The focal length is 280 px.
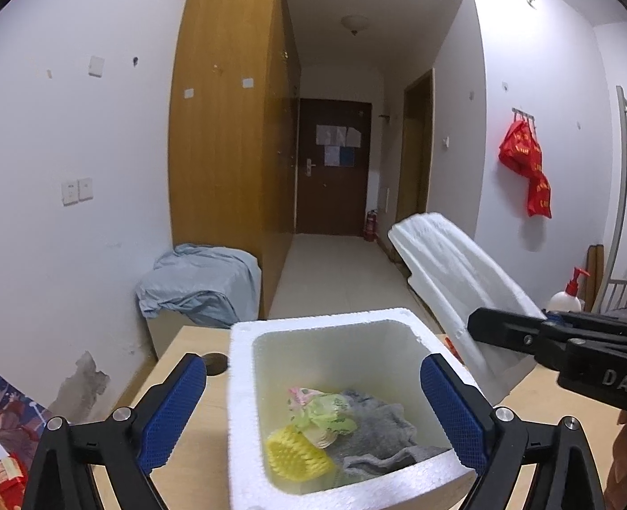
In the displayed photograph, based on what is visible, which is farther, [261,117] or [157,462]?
[261,117]

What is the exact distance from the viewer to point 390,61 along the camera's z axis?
2.846 meters

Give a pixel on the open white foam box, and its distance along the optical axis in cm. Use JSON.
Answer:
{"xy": [244, 459], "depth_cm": 11.0}

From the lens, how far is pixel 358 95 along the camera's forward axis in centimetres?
349.7

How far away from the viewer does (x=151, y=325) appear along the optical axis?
3.845 feet

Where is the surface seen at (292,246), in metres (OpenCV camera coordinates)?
(-0.266, -0.105, 3.500)

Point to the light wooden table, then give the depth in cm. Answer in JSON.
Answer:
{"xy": [195, 481], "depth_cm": 20.0}

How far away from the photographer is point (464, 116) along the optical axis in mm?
1475

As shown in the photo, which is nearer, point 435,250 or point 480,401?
point 480,401

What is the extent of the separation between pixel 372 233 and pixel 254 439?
3.927 meters

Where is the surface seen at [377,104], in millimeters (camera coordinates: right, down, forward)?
(931, -2222, 3523)

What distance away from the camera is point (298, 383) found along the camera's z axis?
24.2 cm

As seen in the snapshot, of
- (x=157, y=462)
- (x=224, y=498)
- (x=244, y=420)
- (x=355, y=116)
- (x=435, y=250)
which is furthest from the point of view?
(x=355, y=116)

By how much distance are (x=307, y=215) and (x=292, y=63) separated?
2214 mm

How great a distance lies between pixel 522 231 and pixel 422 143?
1.432 metres

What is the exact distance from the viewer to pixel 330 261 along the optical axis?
3.074 meters

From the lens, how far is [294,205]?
3.817 meters

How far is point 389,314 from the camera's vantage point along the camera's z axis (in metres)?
0.256

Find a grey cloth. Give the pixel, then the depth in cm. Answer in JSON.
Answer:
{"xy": [378, 436], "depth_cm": 16.7}

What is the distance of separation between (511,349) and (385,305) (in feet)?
6.941
